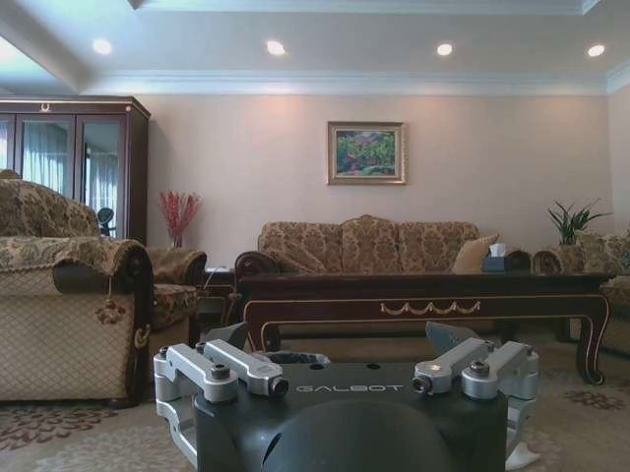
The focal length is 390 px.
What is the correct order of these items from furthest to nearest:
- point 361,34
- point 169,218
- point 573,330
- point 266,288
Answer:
point 169,218 > point 361,34 > point 573,330 > point 266,288

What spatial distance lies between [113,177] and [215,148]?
960 millimetres

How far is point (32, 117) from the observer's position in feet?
11.049

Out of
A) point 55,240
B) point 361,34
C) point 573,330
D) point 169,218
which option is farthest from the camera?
point 169,218

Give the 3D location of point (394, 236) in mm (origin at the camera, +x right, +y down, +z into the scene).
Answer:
(713, -49, 3566)

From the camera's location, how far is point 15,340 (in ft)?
4.803

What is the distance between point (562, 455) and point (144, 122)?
390.3 cm

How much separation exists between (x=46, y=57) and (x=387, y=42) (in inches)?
116.96

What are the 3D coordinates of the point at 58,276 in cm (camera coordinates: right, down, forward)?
(-92.0, 12.5, 137.1)

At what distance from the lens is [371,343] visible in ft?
8.925

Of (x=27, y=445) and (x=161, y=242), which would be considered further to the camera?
(x=161, y=242)

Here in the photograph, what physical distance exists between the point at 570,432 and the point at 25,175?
4101 mm

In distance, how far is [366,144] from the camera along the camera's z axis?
12.719 ft

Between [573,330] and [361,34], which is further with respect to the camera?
[361,34]

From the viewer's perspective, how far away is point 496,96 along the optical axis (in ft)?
13.020

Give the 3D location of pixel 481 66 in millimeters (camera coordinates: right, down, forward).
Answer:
(1632, -1737, 3801)

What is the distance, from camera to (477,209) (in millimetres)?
3880

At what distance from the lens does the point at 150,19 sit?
3017mm

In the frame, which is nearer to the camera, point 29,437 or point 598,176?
point 29,437

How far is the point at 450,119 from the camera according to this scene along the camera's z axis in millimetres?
3934

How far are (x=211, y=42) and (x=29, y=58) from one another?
4.870 feet

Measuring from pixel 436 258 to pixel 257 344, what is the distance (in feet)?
7.455

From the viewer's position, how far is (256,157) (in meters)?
3.836
